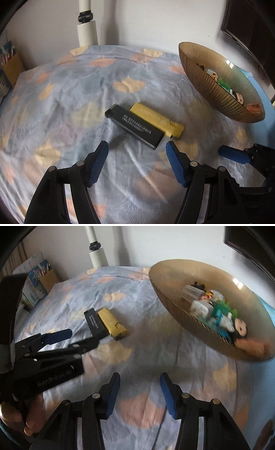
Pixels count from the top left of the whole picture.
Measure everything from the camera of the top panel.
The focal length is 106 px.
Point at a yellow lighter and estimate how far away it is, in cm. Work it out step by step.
Pixel: (157, 121)
Edge pixels: (131, 107), (180, 134)
Apparent span = √((180 - 131)² + (134 - 107)²) = 56 px
Real span ≈ 7.5 cm
Depth = focal length · real span / apparent span = 106 · 7.5 / 56 = 14.2 cm
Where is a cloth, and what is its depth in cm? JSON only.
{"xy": [72, 96], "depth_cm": 15.4}
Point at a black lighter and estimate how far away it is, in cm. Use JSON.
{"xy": [136, 127], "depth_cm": 12.7}
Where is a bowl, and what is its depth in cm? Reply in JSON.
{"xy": [203, 89], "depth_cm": 13.8}
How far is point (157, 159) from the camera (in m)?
0.117
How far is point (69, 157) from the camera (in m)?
0.107
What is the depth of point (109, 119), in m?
0.143
